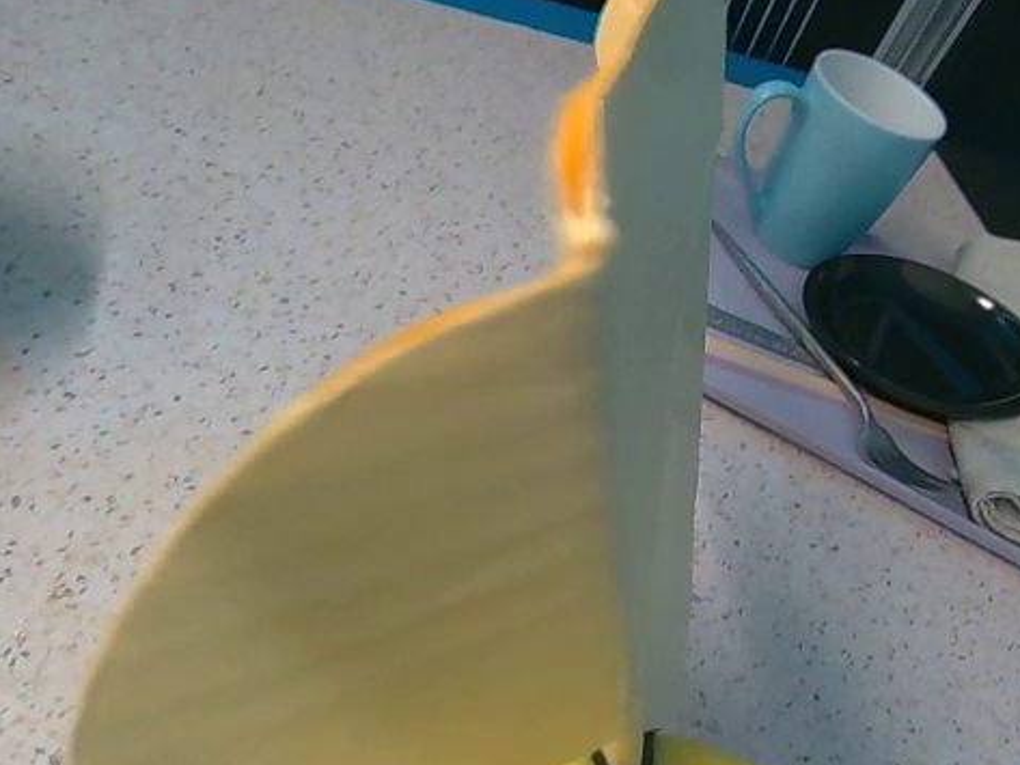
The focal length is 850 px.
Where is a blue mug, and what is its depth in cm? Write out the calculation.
Location: (863, 128)
Endpoints: (756, 230), (885, 65)
Span in pixels = √((885 - 756)² + (230 - 65)²) = 209 px
Actual span ≈ 11.8 cm
Depth = focal length × actual span / span in pixels = 850 × 11.8 / 209 = 48.0 cm
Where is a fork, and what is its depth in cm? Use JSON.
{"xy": [878, 444], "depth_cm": 43.8}
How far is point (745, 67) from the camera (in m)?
0.720
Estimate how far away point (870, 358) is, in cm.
46.1
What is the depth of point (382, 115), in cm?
47.5
